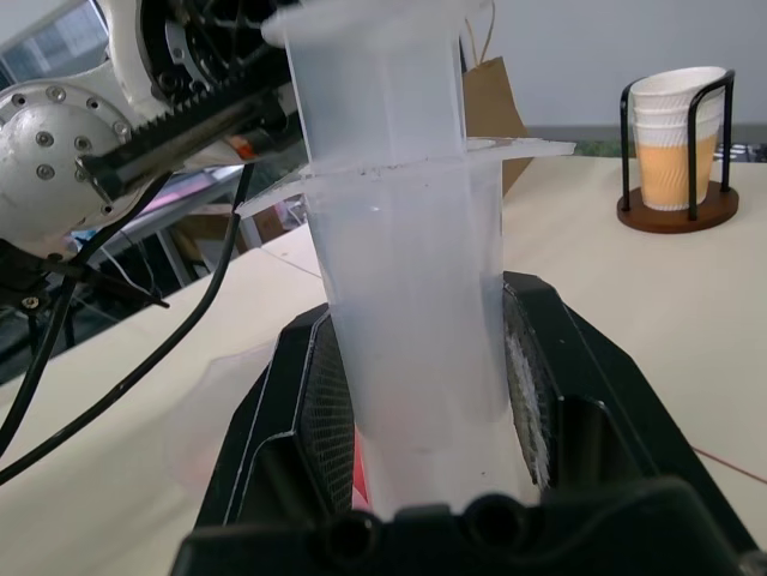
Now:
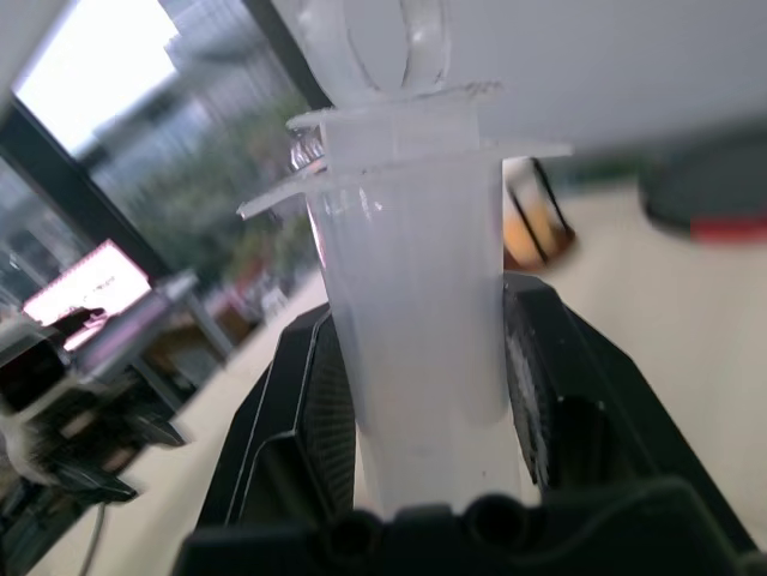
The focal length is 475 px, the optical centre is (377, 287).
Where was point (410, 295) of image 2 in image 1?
moved
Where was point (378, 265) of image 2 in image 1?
moved
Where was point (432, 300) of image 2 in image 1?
moved
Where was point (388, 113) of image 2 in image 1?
moved
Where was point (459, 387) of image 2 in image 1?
moved
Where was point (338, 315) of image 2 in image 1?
on the gripper
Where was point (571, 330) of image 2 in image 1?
on the gripper
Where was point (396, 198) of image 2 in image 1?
moved
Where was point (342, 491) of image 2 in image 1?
on the gripper
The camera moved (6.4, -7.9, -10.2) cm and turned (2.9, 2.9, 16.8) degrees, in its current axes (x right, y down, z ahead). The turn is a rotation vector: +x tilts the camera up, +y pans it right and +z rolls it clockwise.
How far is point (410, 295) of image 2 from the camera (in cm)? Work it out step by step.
Same point in image 1: it moved, so can't triangulate
Estimated depth ≈ 8.0 cm
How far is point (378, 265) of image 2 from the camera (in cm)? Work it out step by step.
Same point in image 1: it moved, so can't triangulate
Estimated depth ≈ 8.0 cm
